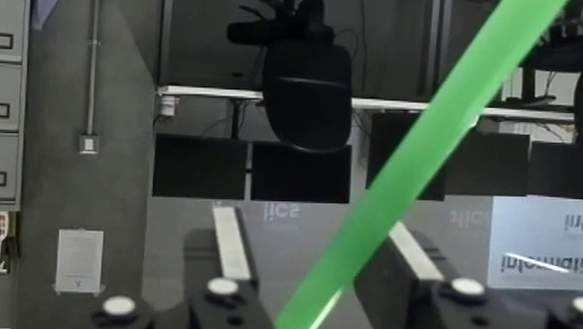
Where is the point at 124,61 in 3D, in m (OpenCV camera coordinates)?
(-0.809, -0.500, 3.278)

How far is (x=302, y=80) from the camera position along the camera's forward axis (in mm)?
3090

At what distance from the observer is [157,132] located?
3458 millimetres

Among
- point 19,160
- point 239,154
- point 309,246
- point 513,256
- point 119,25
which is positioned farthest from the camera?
point 513,256

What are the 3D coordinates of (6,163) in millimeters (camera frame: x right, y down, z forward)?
(-1283, -3, 2973)

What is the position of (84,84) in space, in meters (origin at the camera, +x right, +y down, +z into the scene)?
(-0.988, -0.384, 3.213)

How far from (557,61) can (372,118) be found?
0.930 meters

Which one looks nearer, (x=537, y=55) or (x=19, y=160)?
(x=19, y=160)

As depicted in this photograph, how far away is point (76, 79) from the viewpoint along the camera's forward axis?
3.195 meters

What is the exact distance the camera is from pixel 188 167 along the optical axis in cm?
353.3

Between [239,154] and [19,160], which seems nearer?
[19,160]

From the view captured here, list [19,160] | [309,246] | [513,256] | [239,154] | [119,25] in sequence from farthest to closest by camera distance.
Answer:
[513,256] → [309,246] → [239,154] → [119,25] → [19,160]

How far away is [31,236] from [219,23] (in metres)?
1.518

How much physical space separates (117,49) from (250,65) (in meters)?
0.860

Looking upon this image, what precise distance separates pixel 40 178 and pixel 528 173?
9.207 feet

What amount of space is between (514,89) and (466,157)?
561mm

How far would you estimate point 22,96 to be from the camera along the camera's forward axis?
2.982 meters

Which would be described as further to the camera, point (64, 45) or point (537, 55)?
point (537, 55)

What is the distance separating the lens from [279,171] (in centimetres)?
371.3

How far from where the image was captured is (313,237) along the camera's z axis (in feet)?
13.287

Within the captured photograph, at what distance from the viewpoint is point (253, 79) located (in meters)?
3.783

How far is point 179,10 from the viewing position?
3677mm

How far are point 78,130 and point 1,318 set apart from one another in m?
1.224
